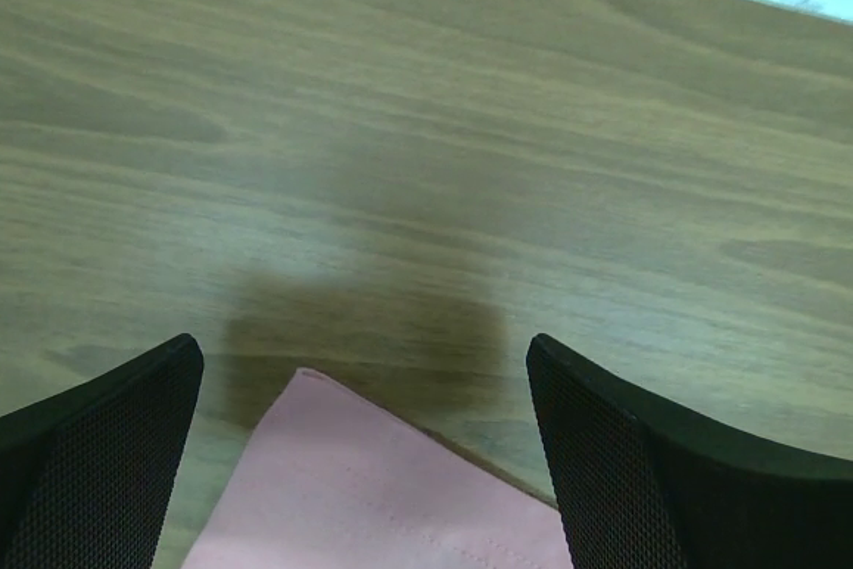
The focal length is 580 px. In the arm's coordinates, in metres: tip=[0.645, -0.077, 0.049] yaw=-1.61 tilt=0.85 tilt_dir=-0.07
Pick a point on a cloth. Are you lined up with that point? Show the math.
Cloth: at (346, 518)
Spot straight below the gripper: (361, 337)
Error right in the picture ≈ -0.004 m
Error up in the picture ≈ -0.055 m
Picture right, in the arm's axes = (cos(yaw), sin(yaw)) = (cos(-1.61), sin(-1.61)) = (-0.039, -0.999)
Picture up, in the arm's axes = (-sin(yaw), cos(yaw)) = (0.999, -0.039)
Move = error right × picture right + error up × picture up = -0.004 × (-0.039, -0.999) + (-0.055) × (0.999, -0.039) = (-0.055, 0.006) m
New position = tip + move = (0.645, -0.077) + (-0.055, 0.006) = (0.590, -0.071) m
Length of the move = √((-0.055)² + 0.006²) = 0.055 m
Lined up (within 0.02 m)? 0.055 ≥ 0.02, so no
